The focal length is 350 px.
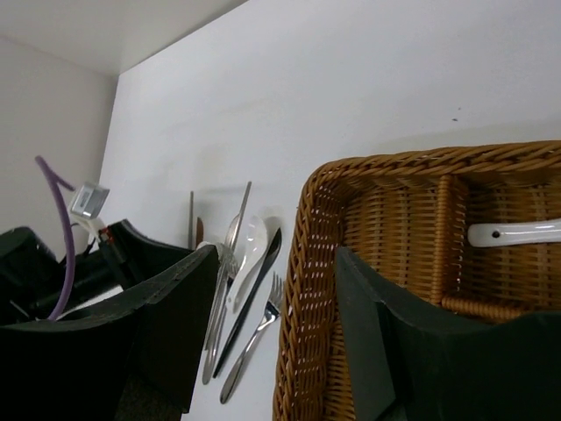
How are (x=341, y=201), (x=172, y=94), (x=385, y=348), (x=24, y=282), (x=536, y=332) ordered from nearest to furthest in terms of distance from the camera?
(x=536, y=332) < (x=385, y=348) < (x=341, y=201) < (x=24, y=282) < (x=172, y=94)

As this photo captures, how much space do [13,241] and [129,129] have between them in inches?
17.23

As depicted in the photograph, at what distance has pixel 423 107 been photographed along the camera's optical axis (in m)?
0.317

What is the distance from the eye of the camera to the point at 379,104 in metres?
0.349

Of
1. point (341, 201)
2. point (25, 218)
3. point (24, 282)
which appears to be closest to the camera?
point (341, 201)

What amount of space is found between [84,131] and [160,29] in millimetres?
341

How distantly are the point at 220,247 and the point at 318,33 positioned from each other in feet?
1.002

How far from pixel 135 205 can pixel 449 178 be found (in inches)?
23.72

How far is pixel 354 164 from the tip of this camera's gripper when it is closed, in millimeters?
156

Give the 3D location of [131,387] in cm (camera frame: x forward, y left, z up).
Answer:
(7.0, 3.2, -3.7)

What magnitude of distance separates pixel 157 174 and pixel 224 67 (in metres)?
0.233

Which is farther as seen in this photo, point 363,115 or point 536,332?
point 363,115

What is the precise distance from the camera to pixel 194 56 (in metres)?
0.619

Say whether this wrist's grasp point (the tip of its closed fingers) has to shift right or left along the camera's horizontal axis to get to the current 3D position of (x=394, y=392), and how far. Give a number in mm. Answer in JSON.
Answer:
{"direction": "right", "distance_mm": 26}

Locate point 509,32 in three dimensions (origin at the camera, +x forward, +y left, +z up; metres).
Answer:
(0.279, -0.182, 0.144)

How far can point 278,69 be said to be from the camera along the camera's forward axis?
46.1 centimetres

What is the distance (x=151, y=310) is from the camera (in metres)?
0.079

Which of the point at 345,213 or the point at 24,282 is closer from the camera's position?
the point at 345,213

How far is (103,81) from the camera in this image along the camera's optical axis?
0.862 metres

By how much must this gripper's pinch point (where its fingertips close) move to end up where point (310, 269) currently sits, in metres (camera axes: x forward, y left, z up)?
(0.162, -0.026, -0.037)

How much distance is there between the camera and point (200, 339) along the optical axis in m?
0.122

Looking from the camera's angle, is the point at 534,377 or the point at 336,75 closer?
the point at 534,377

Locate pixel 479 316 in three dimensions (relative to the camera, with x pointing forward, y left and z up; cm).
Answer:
(21.3, -12.0, -6.8)

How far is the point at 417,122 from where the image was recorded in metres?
0.318

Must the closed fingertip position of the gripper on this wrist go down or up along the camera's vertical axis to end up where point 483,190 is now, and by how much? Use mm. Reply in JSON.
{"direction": "up", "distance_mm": 32}

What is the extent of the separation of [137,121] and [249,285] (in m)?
0.500

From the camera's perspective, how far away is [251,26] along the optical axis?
0.519 metres
